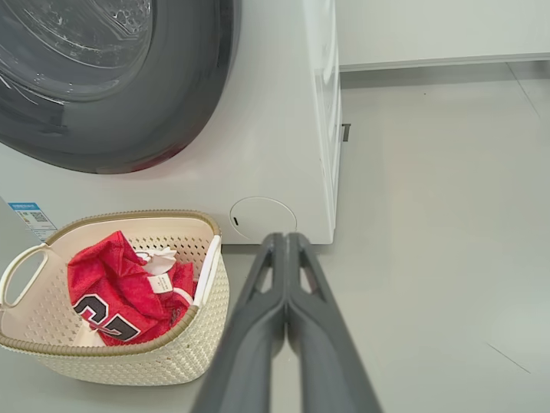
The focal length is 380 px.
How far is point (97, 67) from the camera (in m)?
0.485
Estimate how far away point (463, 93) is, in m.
0.955
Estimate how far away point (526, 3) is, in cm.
81.1
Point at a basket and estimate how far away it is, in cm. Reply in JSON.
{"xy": [126, 363], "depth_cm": 45.2}
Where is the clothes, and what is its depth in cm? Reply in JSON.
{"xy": [117, 299], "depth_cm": 47.9}
